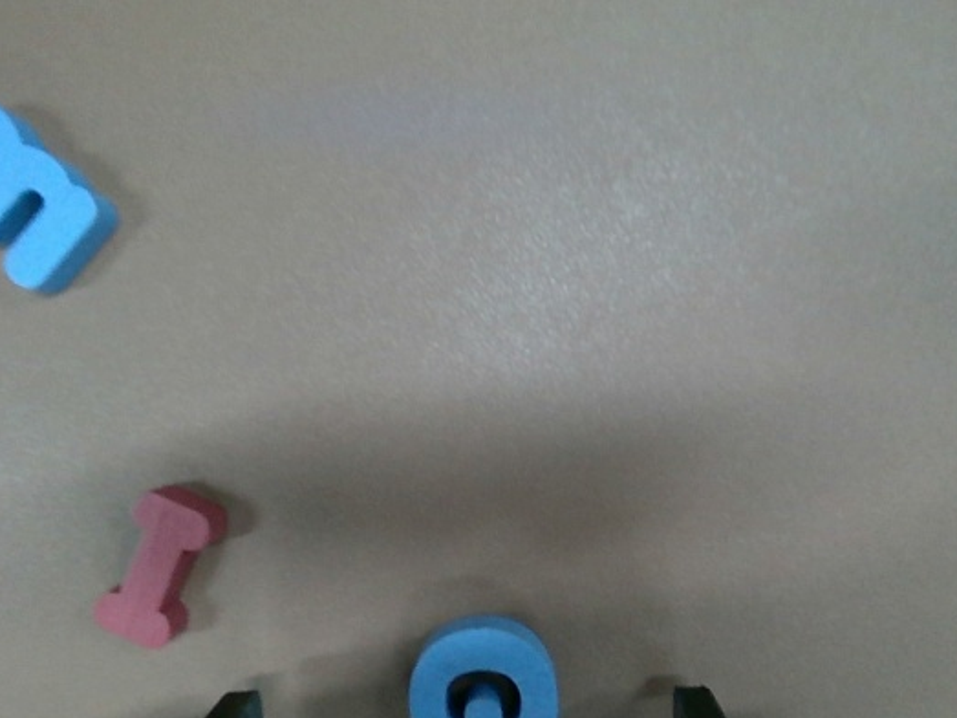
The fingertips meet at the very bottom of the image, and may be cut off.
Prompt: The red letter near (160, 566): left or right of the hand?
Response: left

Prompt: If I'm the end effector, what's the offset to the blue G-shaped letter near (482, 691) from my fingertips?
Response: right: 0.1 inches / up: 0.3 inches / back: 0.5 inches

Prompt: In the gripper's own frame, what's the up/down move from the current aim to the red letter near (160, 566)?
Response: up: 1.4 inches

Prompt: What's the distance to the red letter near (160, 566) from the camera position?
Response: 5.7 inches

